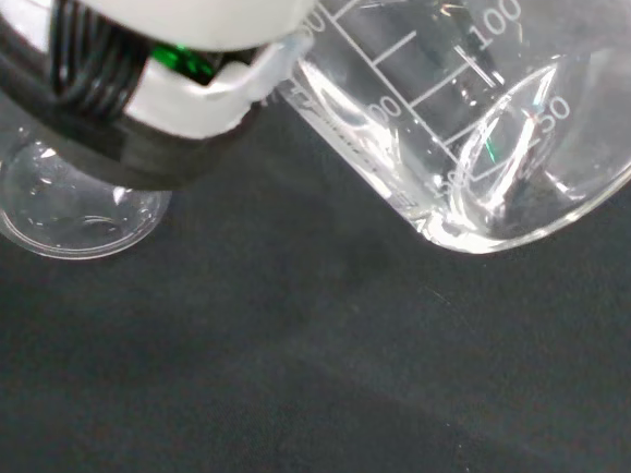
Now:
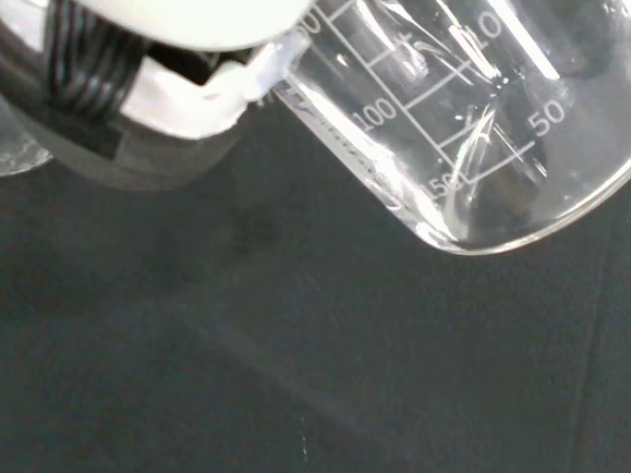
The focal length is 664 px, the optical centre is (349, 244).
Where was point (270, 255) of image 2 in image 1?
[387, 279]
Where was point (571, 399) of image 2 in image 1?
out of view
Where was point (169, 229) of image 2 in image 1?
[276, 273]
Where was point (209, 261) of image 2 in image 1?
[323, 296]
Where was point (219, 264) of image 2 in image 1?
[334, 298]
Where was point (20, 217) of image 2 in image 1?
[132, 288]
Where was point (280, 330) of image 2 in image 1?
[414, 355]
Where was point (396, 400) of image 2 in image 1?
[572, 413]
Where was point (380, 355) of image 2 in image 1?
[540, 365]
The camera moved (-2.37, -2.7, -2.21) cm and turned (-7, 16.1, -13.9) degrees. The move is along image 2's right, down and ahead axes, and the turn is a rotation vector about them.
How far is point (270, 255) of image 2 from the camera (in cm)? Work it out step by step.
In image 1: (387, 279)
Lens distortion: small
Corrected for the turn = (387, 279) rotated by (7, -16.1, 13.9) degrees = (200, 183)
Shift in y = 183 − 255 = -72 px
Pixels from centre = 183 − 244 = -61 px
Depth = (focal length × move down − pixels from centre × move ahead) / shift = (664 × (-2.7) − (-61) × (-2.21)) / (-72) = (-1792.8 − 134.81) / (-72) = -1927.61 / (-72) = 26.8 cm
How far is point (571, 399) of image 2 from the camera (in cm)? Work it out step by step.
In image 1: out of view, so can't triangulate
Depth by eye ≈ 36.6 cm
